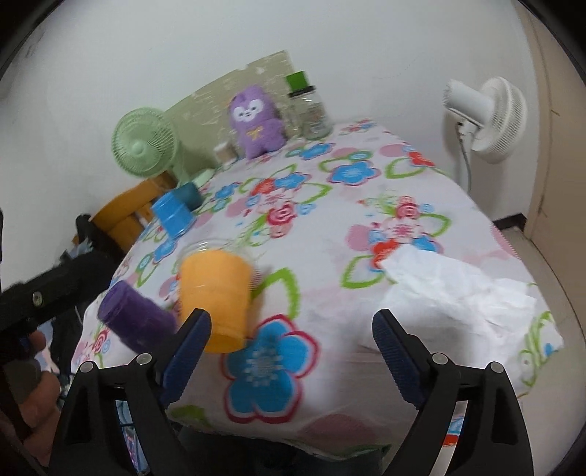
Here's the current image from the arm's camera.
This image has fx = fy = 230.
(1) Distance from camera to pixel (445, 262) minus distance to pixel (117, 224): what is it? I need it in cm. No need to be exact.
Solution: -70 cm
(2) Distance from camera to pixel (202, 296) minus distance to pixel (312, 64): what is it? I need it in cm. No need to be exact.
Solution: -33 cm
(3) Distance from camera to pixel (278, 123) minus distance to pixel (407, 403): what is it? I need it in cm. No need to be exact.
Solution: 46 cm
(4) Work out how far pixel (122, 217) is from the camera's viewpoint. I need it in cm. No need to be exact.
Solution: 83 cm
